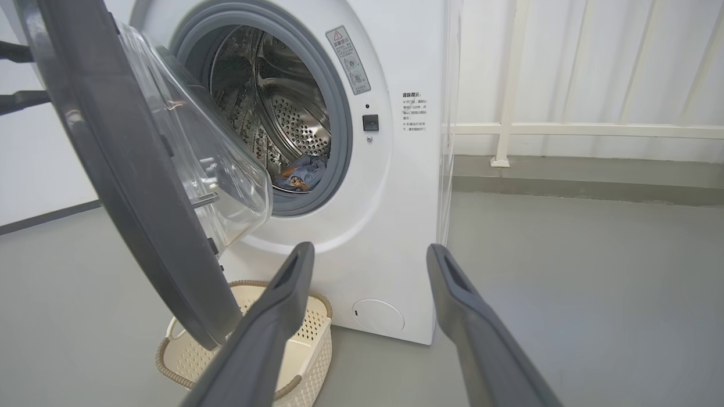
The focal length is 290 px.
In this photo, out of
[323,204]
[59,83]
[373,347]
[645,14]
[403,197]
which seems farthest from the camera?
[645,14]

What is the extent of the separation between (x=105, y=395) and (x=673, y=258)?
1319mm

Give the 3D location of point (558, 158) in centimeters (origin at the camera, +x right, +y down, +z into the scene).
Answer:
(75.5, -17.4, 107.0)

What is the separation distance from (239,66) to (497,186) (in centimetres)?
88.1

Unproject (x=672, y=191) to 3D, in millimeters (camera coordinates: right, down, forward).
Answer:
(978, -39, 841)

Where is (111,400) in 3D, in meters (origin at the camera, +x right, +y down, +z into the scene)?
(-0.487, 0.385, 0.519)

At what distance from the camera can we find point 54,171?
1.20 meters

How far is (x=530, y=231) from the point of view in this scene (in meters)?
0.83

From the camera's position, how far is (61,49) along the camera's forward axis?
5.34 inches

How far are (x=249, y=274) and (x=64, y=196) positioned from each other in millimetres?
1293

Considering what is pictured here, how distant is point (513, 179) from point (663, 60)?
22.38 inches

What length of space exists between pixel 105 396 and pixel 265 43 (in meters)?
0.82

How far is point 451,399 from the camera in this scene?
0.47m

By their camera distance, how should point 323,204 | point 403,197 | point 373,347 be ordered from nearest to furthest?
point 403,197 < point 323,204 < point 373,347

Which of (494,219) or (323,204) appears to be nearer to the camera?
(323,204)

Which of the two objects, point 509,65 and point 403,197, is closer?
point 403,197

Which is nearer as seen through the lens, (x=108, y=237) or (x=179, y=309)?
(x=179, y=309)

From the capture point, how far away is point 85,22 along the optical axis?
0.14 meters

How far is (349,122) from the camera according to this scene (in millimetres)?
397

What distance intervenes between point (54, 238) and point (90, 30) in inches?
61.50

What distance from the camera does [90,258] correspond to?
98.7 centimetres

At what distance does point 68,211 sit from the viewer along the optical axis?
51.19 inches

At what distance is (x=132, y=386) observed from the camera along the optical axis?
54.5cm
